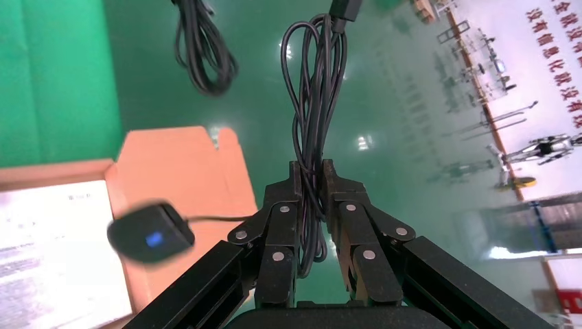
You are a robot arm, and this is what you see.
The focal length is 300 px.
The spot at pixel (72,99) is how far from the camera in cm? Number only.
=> 48.3
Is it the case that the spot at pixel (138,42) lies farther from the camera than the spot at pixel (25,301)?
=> yes
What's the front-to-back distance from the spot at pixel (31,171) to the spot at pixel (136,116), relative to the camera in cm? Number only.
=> 15.9
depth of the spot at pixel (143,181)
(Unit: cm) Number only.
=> 46.7
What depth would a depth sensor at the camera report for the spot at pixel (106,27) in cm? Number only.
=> 56.3
